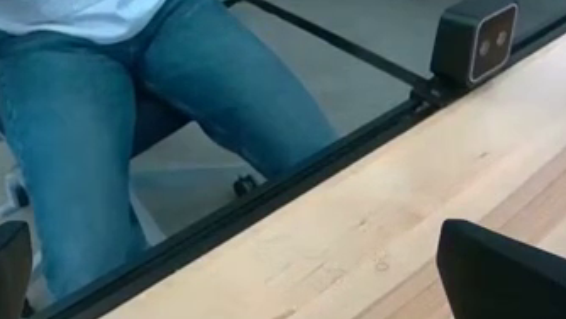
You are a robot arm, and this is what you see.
Is the point at [409, 255] more than 50 centimetres from where the picture was taken? (yes/no) -> no
Is the point at [548, 133] located more distant from the camera compared to the seated person at pixel [78, 7]? (yes/no) -> no
What is the true 3D distance from the point at [309, 175] to the seated person at pixel [78, 7]? Answer in a sentence. -> The point at [309, 175] and the seated person at pixel [78, 7] sit about 41.2 centimetres from each other.
Which is farther away in this picture, the point at [36, 7] or the point at [485, 274]? Answer in a sentence. -> Comparing the point at [36, 7] with the point at [485, 274], the object at greater depth is the point at [36, 7].
